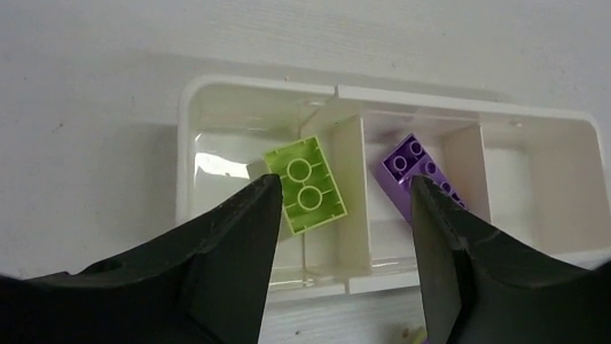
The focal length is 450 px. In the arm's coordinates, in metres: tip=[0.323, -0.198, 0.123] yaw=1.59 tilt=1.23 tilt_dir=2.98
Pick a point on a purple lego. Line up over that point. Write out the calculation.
Purple lego: pixel (408, 161)
Spot straight below the gripper: (263, 222)
Offset right in the image ≈ 0.083 m
Offset up in the image ≈ 0.039 m
Image right, in the arm's axes = (cos(yaw), sin(yaw)) = (cos(1.59), sin(1.59)) = (-0.019, 1.000)
Image up, in the arm's axes = (-sin(yaw), cos(yaw)) = (-1.000, -0.019)
Move = offset right · image right + offset up · image up = 0.083 · (-0.019, 1.000) + 0.039 · (-1.000, -0.019) = (-0.041, 0.082) m
New position = tip + move = (0.323, -0.198) + (-0.041, 0.082) = (0.282, -0.116) m
Distance to move = √((-0.041)² + 0.082²) = 0.092 m
Lined up before moving (within 0.02 m)? 0.092 ≥ 0.02, so no
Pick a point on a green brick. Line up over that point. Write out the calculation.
Green brick: pixel (312, 197)
Spot straight below the gripper: (263, 222)
Offset right in the image ≈ 0.020 m
Offset up in the image ≈ 0.012 m
Image right, in the arm's axes = (cos(yaw), sin(yaw)) = (cos(1.59), sin(1.59)) = (-0.019, 1.000)
Image up, in the arm's axes = (-sin(yaw), cos(yaw)) = (-1.000, -0.019)
Move = offset right · image right + offset up · image up = 0.020 · (-0.019, 1.000) + 0.012 · (-1.000, -0.019) = (-0.012, 0.020) m
New position = tip + move = (0.323, -0.198) + (-0.012, 0.020) = (0.311, -0.178) m
Distance to move = √((-0.012)² + 0.020²) = 0.023 m
Lined up before moving (within 0.02 m)? 0.023 ≥ 0.02, so no
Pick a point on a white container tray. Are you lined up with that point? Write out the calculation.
White container tray: pixel (523, 166)
Spot straight below the gripper: (263, 222)
Offset right in the image ≈ 0.199 m
Offset up in the image ≈ 0.051 m
Image right, in the arm's axes = (cos(yaw), sin(yaw)) = (cos(1.59), sin(1.59)) = (-0.019, 1.000)
Image up, in the arm's axes = (-sin(yaw), cos(yaw)) = (-1.000, -0.019)
Move = offset right · image right + offset up · image up = 0.199 · (-0.019, 1.000) + 0.051 · (-1.000, -0.019) = (-0.055, 0.198) m
New position = tip + move = (0.323, -0.198) + (-0.055, 0.198) = (0.268, 0.000) m
Distance to move = √((-0.055)² + 0.198²) = 0.205 m
Lined up (within 0.02 m)? 0.205 ≥ 0.02, so no
